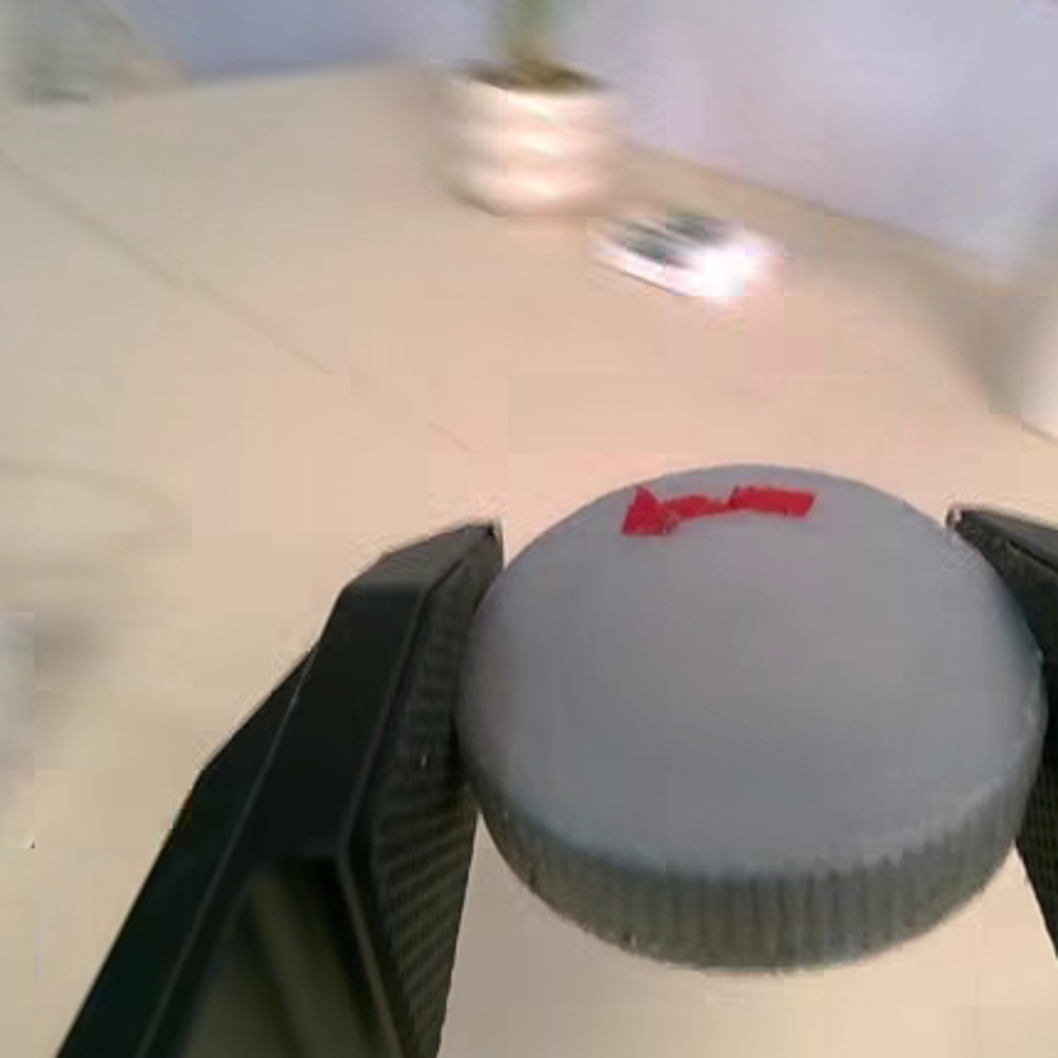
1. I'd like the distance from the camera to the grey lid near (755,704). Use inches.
2.8 inches.
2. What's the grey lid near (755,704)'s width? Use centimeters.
4.5 centimeters.
